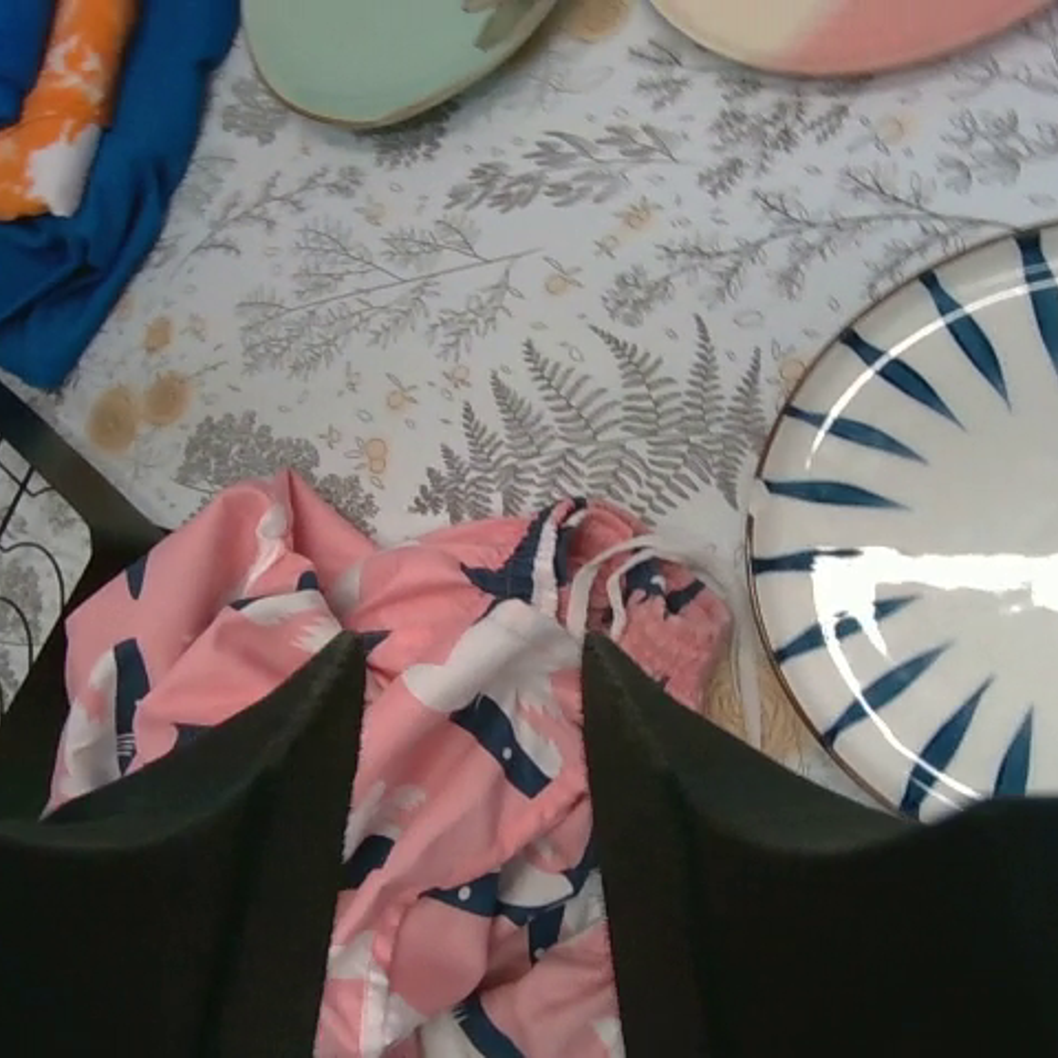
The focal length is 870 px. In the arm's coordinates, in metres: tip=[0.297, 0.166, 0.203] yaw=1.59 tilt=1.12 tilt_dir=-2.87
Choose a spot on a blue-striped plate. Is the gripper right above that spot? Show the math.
Blue-striped plate: pixel (966, 523)
Spot straight below the gripper: (696, 674)
Gap right in the image ≈ 0.084 m
Gap up in the image ≈ 0.047 m
Image right, in the arm's axes = (cos(yaw), sin(yaw)) = (cos(1.59), sin(1.59)) = (-0.019, 1.000)
Image up, in the arm's axes = (-sin(yaw), cos(yaw)) = (-1.000, -0.019)
Move = gap right * image right + gap up * image up = 0.084 * (-0.019, 1.000) + 0.047 * (-1.000, -0.019) = (-0.049, 0.083) m
Goal = tip + move = (0.297, 0.166) + (-0.049, 0.083) = (0.248, 0.249) m
Length of the move = sqrt((-0.049)^2 + 0.083^2) = 0.096 m
Lined up (within 0.02 m)? 0.096 >= 0.02, so no
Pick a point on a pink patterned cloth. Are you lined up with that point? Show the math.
Pink patterned cloth: pixel (470, 948)
Spot straight below the gripper: (696, 674)
Gap right in the image ≈ -0.076 m
Gap up in the image ≈ -0.091 m
Image right, in the arm's axes = (cos(yaw), sin(yaw)) = (cos(1.59), sin(1.59)) = (-0.019, 1.000)
Image up, in the arm's axes = (-sin(yaw), cos(yaw)) = (-1.000, -0.019)
Move = gap right * image right + gap up * image up = -0.076 * (-0.019, 1.000) + (-0.091) * (-1.000, -0.019) = (0.092, -0.074) m
Goal = tip + move = (0.297, 0.166) + (0.092, -0.074) = (0.389, 0.092) m
Length of the move = sqrt(0.092^2 + (-0.074)^2) = 0.118 m
Lined up (within 0.02 m)? 0.118 >= 0.02, so no
